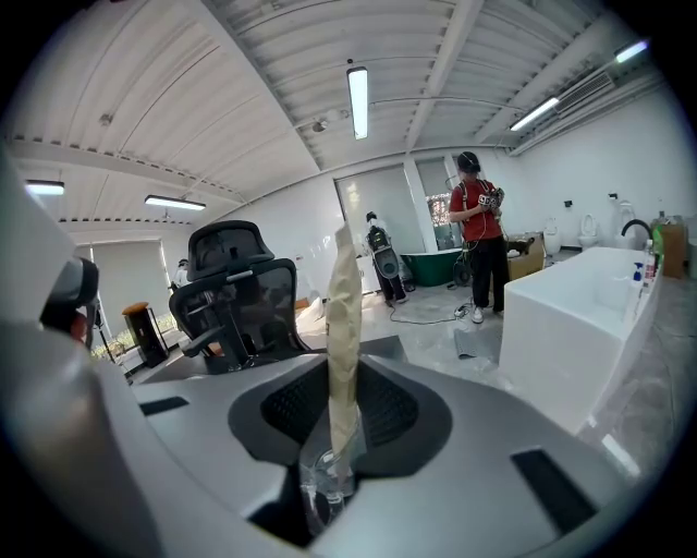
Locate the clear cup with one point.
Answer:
(326, 485)

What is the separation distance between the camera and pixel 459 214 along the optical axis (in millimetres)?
1257

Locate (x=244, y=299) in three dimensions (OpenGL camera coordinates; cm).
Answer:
(-39.3, -9.0, -56.8)

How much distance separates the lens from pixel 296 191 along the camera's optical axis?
324.0 centimetres

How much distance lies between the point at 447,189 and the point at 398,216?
134.4cm

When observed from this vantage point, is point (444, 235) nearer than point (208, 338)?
No

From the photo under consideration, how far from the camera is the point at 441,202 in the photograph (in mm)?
3146

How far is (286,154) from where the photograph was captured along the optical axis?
2371 millimetres

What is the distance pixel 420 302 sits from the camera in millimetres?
2249

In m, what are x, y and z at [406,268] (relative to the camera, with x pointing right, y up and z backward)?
(1.145, 0.136, -3.061)

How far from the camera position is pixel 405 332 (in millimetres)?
1643

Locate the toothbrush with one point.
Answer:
(343, 293)

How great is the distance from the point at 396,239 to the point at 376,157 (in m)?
1.74

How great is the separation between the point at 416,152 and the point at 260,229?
3843 millimetres

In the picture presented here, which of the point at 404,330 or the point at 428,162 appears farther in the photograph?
the point at 428,162

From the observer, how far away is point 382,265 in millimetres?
2318

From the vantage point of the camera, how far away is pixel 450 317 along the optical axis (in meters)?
1.63

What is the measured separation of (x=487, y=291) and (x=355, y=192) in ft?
9.74

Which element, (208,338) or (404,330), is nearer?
(208,338)
